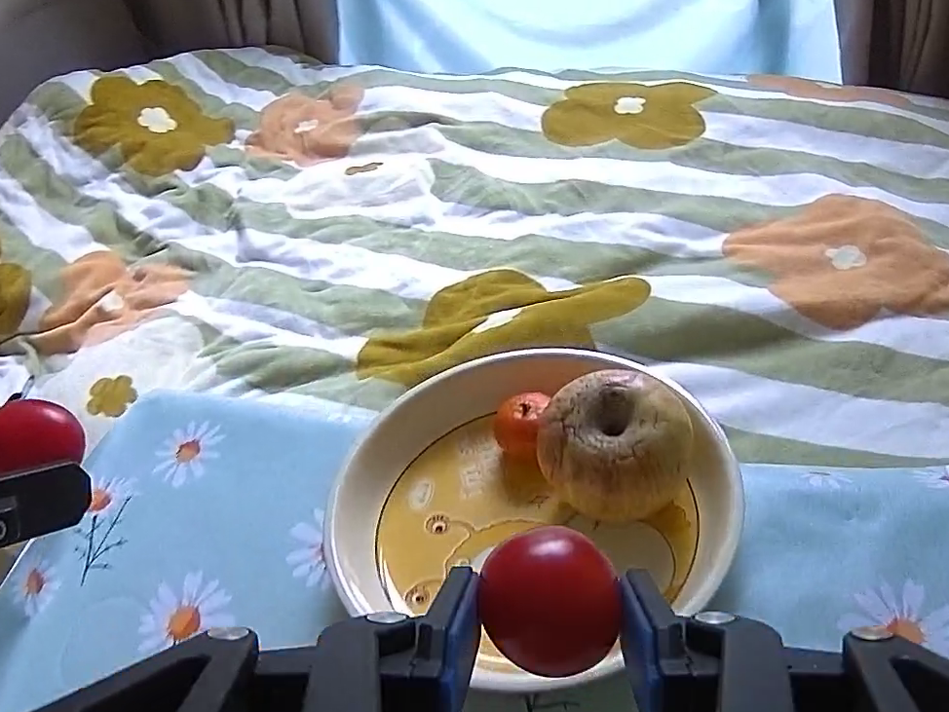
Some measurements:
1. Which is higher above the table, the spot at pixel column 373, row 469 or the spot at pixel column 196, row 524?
the spot at pixel column 373, row 469
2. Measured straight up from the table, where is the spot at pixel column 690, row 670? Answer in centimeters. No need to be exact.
21 centimetres
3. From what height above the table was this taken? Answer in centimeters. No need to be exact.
31 centimetres
